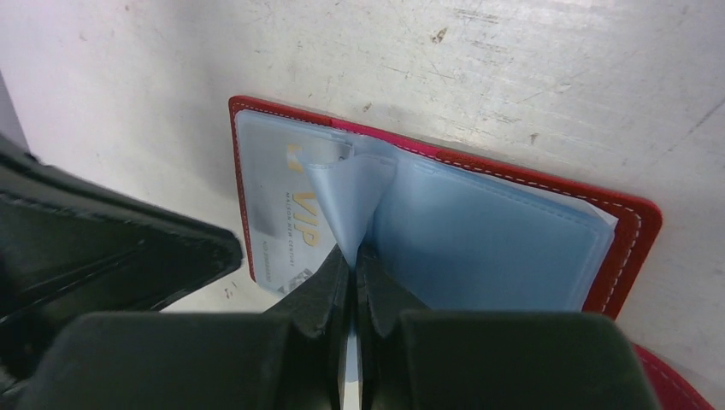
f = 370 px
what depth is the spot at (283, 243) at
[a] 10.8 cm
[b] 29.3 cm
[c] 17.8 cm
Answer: c
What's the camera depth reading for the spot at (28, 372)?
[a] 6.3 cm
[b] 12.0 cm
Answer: b
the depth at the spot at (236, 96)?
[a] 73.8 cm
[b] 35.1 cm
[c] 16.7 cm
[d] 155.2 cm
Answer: c
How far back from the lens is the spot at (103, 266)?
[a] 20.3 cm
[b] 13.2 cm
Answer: b
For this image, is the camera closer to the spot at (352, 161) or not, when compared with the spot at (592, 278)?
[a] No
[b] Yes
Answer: a
